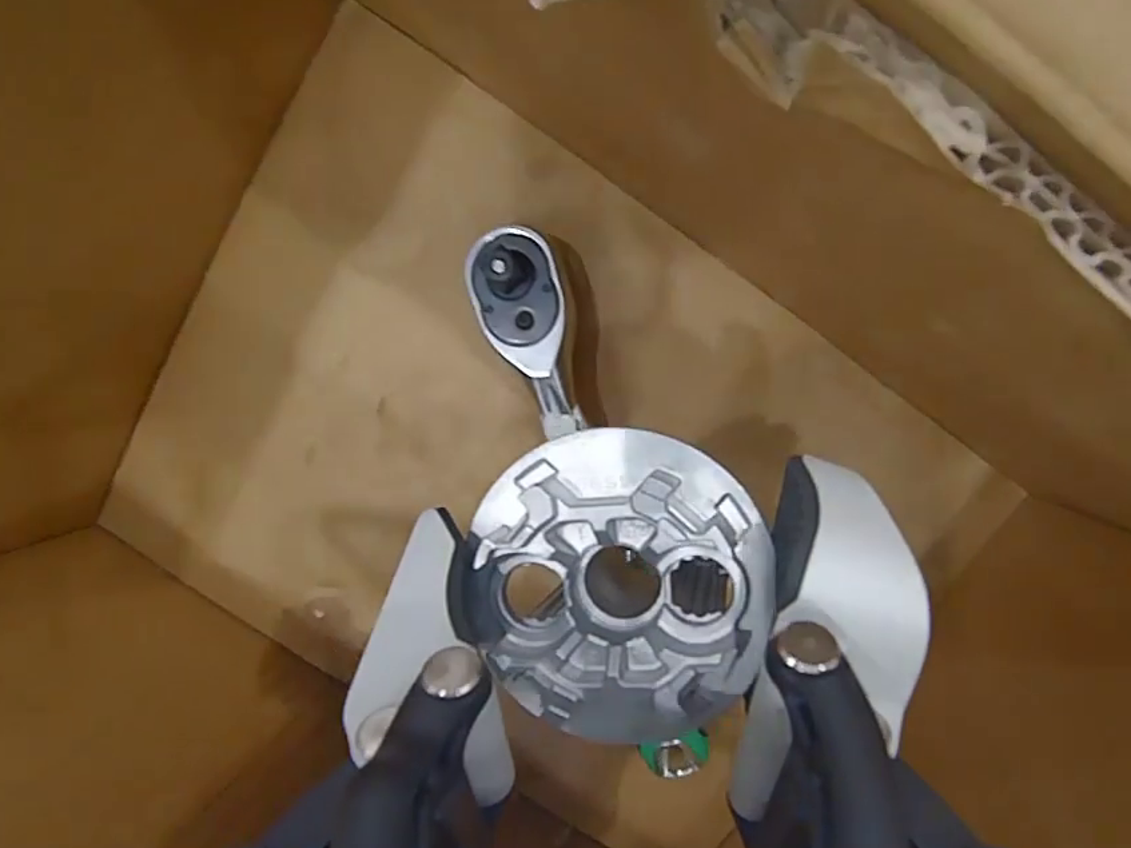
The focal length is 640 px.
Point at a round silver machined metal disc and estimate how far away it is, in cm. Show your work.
Pixel: (613, 590)
Opposite edges: (618, 429), (618, 743)
Span in pixels = 743 - 429 = 314 px
Real span ≈ 5.5 cm
Depth = focal length * real span / span in pixels = 640 * 5.5 / 314 = 11.2 cm
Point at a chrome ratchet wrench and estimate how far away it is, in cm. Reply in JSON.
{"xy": [520, 295], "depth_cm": 19.7}
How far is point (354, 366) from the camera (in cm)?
22.8
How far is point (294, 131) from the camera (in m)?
0.207
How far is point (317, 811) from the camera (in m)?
0.077
